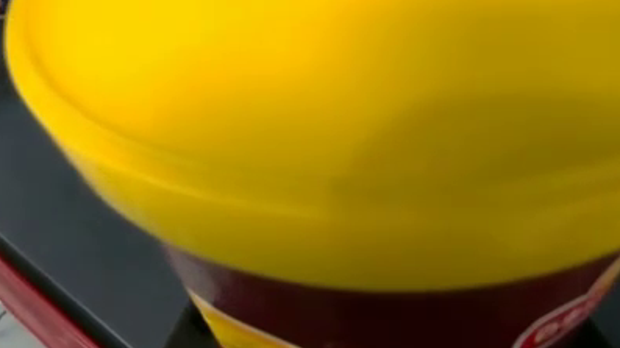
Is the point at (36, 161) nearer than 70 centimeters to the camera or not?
yes
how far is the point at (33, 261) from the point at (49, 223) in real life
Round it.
3 centimeters
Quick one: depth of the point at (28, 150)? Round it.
Approximately 38 centimeters.
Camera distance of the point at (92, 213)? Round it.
Roughly 34 centimeters.
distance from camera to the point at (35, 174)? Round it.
37 centimeters, roughly.
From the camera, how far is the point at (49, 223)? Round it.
It's about 34 centimeters away.
